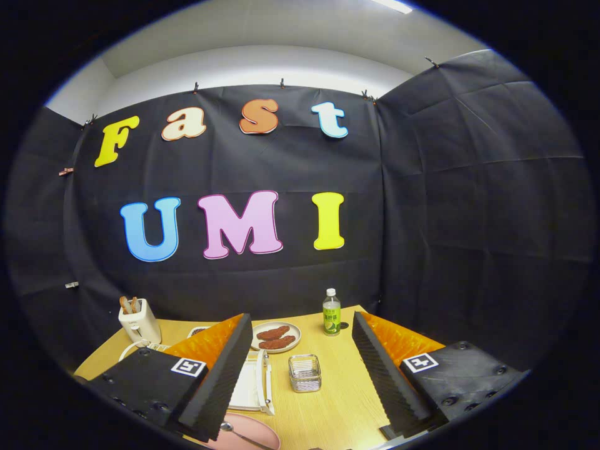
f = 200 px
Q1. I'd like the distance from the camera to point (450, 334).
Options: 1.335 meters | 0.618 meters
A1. 0.618 meters

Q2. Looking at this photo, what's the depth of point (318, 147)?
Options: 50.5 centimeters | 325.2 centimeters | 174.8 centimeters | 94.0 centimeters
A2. 94.0 centimeters

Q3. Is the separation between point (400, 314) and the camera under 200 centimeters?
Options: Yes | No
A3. Yes

